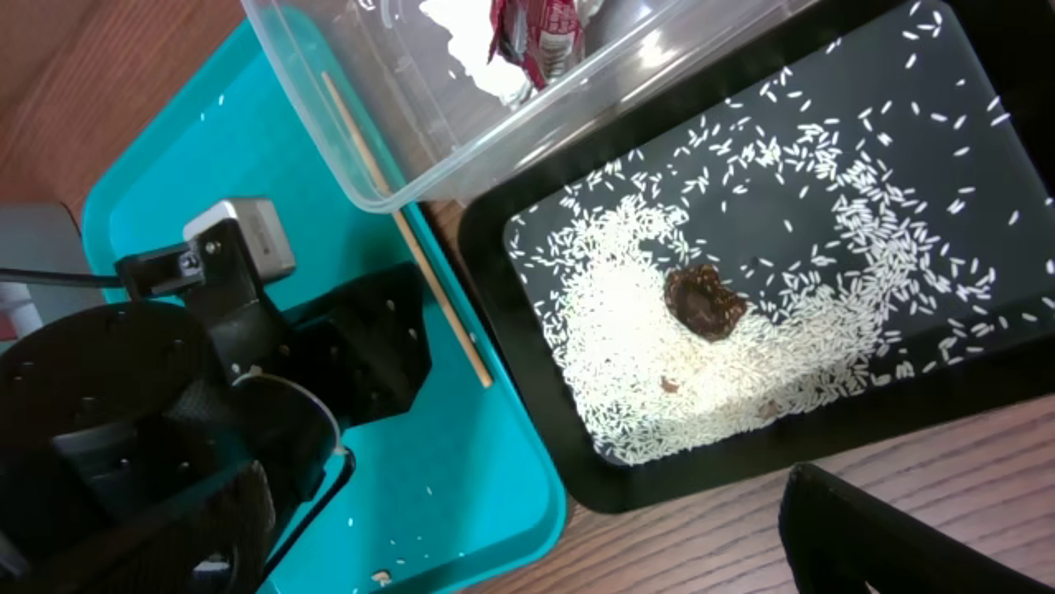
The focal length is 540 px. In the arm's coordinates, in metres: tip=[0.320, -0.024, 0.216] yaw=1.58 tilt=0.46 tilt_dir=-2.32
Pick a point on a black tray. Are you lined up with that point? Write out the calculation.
Black tray: at (1006, 378)
Spot straight below the gripper: (658, 314)
Gap right in the picture ~ 0.154 m
Gap up in the picture ~ -0.017 m
Picture right, in the arm's axes = (cos(yaw), sin(yaw)) = (cos(1.58), sin(1.58)) = (-0.009, 1.000)
Picture up, in the arm's axes = (-sin(yaw), cos(yaw)) = (-1.000, -0.009)
Move = gap right * picture right + gap up * picture up = 0.154 * (-0.009, 1.000) + (-0.017) * (-1.000, -0.009) = (0.016, 0.154) m
New position = tip + move = (0.320, -0.024) + (0.016, 0.154) = (0.336, 0.130) m
Length of the move = sqrt(0.016**2 + 0.154**2) = 0.155 m
Lined up (within 0.02 m)? 0.155 >= 0.02, so no
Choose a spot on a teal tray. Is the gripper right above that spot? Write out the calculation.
Teal tray: at (449, 505)
Spot straight below the gripper: (658, 314)
Gap right in the picture ~ -0.135 m
Gap up in the picture ~ -0.140 m
Picture right, in the arm's axes = (cos(yaw), sin(yaw)) = (cos(1.58), sin(1.58)) = (-0.009, 1.000)
Picture up, in the arm's axes = (-sin(yaw), cos(yaw)) = (-1.000, -0.009)
Move = gap right * picture right + gap up * picture up = -0.135 * (-0.009, 1.000) + (-0.140) * (-1.000, -0.009) = (0.141, -0.134) m
New position = tip + move = (0.320, -0.024) + (0.141, -0.134) = (0.461, -0.158) m
Length of the move = sqrt(0.141**2 + (-0.134)**2) = 0.195 m
Lined up (within 0.02 m)? 0.195 >= 0.02, so no
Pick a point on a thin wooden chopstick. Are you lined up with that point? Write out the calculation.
Thin wooden chopstick: at (434, 279)
Spot straight below the gripper: (658, 314)
Gap right in the picture ~ -0.142 m
Gap up in the picture ~ 0.015 m
Picture right, in the arm's axes = (cos(yaw), sin(yaw)) = (cos(1.58), sin(1.58)) = (-0.009, 1.000)
Picture up, in the arm's axes = (-sin(yaw), cos(yaw)) = (-1.000, -0.009)
Move = gap right * picture right + gap up * picture up = -0.142 * (-0.009, 1.000) + 0.015 * (-1.000, -0.009) = (-0.014, -0.142) m
New position = tip + move = (0.320, -0.024) + (-0.014, -0.142) = (0.306, -0.166) m
Length of the move = sqrt((-0.014)**2 + (-0.142)**2) = 0.143 m
Lined up (within 0.02 m)? 0.143 >= 0.02, so no
